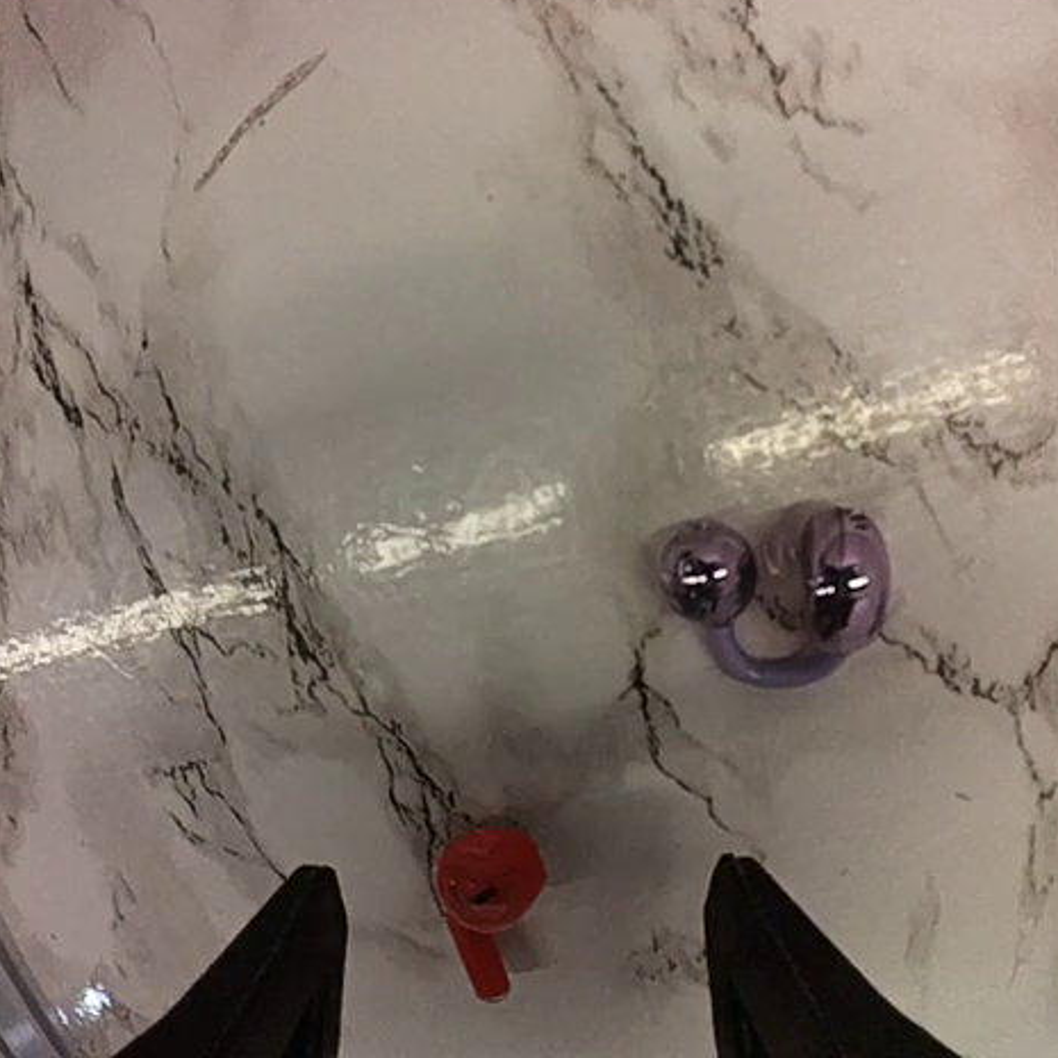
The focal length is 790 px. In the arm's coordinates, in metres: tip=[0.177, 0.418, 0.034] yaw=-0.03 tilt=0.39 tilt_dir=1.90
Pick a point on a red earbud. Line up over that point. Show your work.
Red earbud: at (490, 881)
Spot straight below the gripper: (543, 847)
Error right in the image ~ -0.008 m
Error up in the image ~ -0.005 m
Image right, in the arm's axes = (cos(yaw), sin(yaw)) = (cos(-0.03), sin(-0.03)) = (1.000, -0.030)
Image up, in the arm's axes = (-sin(yaw), cos(yaw)) = (0.030, 1.000)
Move = error right * image right + error up * image up = -0.008 * (1.000, -0.030) + (-0.005) * (0.030, 1.000) = (-0.008, -0.005) m
Goal = tip + move = (0.177, 0.418) + (-0.008, -0.005) = (0.169, 0.413) m
Distance to move = sqrt((-0.008)**2 + (-0.005)**2) = 0.009 m
Lined up before moving (within 0.02 m)? 0.009 < 0.02, so yes
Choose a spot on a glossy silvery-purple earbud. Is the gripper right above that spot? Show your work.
Glossy silvery-purple earbud: at (842, 581)
Spot straight below the gripper: (543, 847)
Error right in the image ~ 0.038 m
Error up in the image ~ 0.042 m
Image right, in the arm's axes = (cos(yaw), sin(yaw)) = (cos(-0.03), sin(-0.03)) = (1.000, -0.030)
Image up, in the arm's axes = (-sin(yaw), cos(yaw)) = (0.030, 1.000)
Move = error right * image right + error up * image up = 0.038 * (1.000, -0.030) + 0.042 * (0.030, 1.000) = (0.039, 0.041) m
Goal = tip + move = (0.177, 0.418) + (0.039, 0.041) = (0.216, 0.459) m
Distance to move = sqrt(0.039**2 + 0.041**2) = 0.057 m
Lined up (within 0.02 m)? 0.057 >= 0.02, so no
